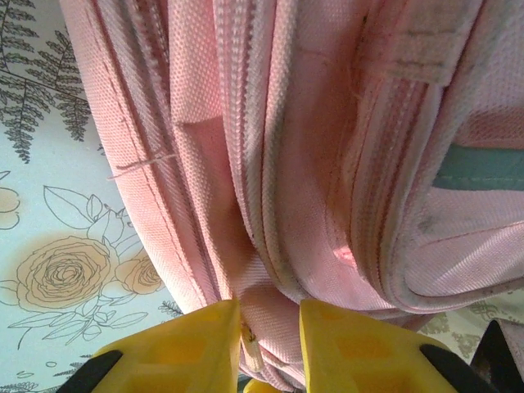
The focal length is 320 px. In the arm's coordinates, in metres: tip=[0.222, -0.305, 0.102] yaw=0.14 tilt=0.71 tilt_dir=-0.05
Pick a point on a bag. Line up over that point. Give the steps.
Bag: at (284, 173)
Where the gripper would land: (247, 290)
Error right in the picture ~ 0.012 m
Error up in the picture ~ 0.039 m
Picture right, in the arm's axes = (cos(yaw), sin(yaw)) = (cos(0.14), sin(0.14)) = (0.990, 0.140)
Picture up, in the arm's axes = (-sin(yaw), cos(yaw)) = (-0.140, 0.990)
Move = error right * picture right + error up * picture up = 0.012 * (0.990, 0.140) + 0.039 * (-0.140, 0.990) = (0.006, 0.040) m
New position = tip + move = (0.222, -0.305) + (0.006, 0.040) = (0.228, -0.265) m
Length of the move = sqrt(0.006**2 + 0.040**2) = 0.040 m
Lined up to begin with (within 0.02 m)? 0.040 >= 0.02, so no
